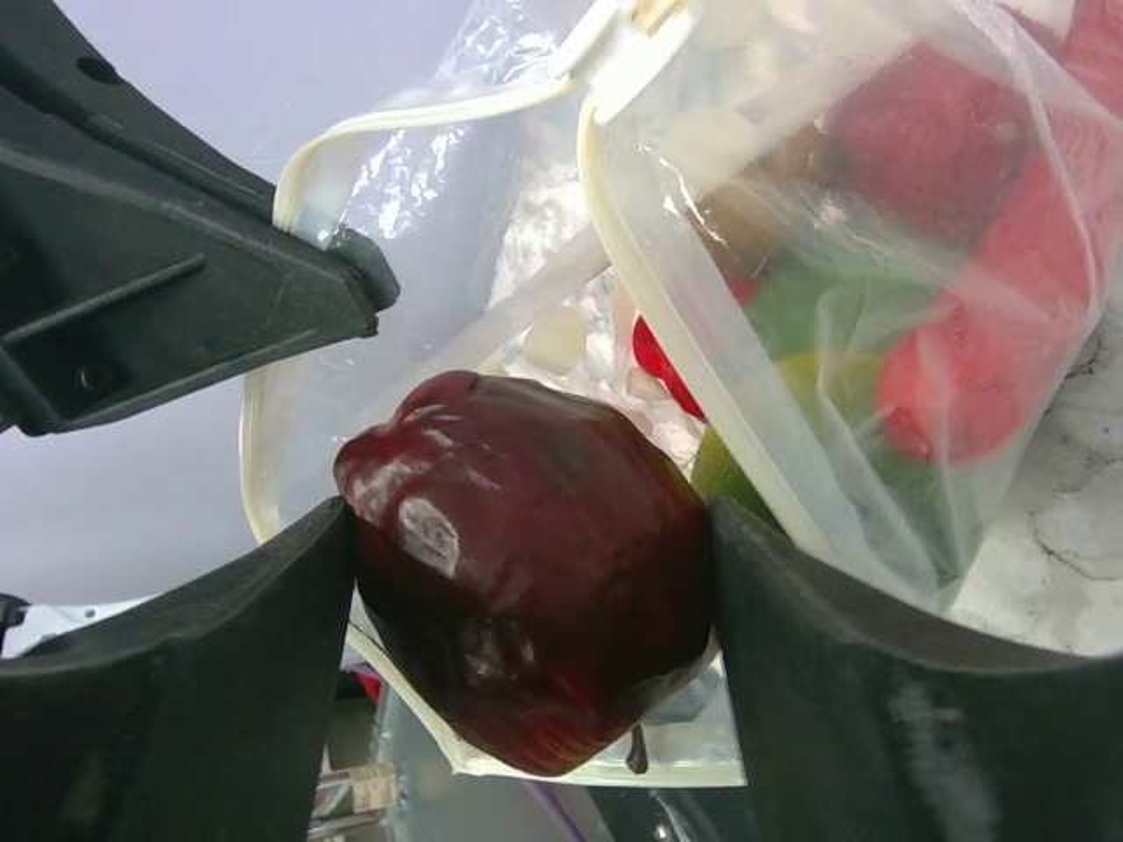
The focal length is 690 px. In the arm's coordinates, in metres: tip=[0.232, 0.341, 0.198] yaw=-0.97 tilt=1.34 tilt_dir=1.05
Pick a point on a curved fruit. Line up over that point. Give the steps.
Curved fruit: at (536, 579)
Where the gripper would land: (1012, 528)
Offset right in the image ≈ 0.028 m (as if seen from straight overhead; perspective puts the point's pixel left of the landing spot)
Offset up in the image ≈ -0.012 m
Image right, in the arm's axes = (cos(yaw), sin(yaw)) = (cos(-0.97), sin(-0.97)) = (0.565, -0.825)
Image up, in the arm's axes = (-sin(yaw), cos(yaw)) = (0.825, 0.565)
Move = offset right · image right + offset up · image up = 0.028 · (0.565, -0.825) + (-0.012) · (0.825, 0.565) = (0.006, -0.030) m
New position = tip + move = (0.232, 0.341) + (0.006, -0.030) = (0.238, 0.311) m
Length of the move = √(0.006² + (-0.030)²) = 0.031 m
Lined up to begin with (within 0.02 m)? 0.031 ≥ 0.02, so no
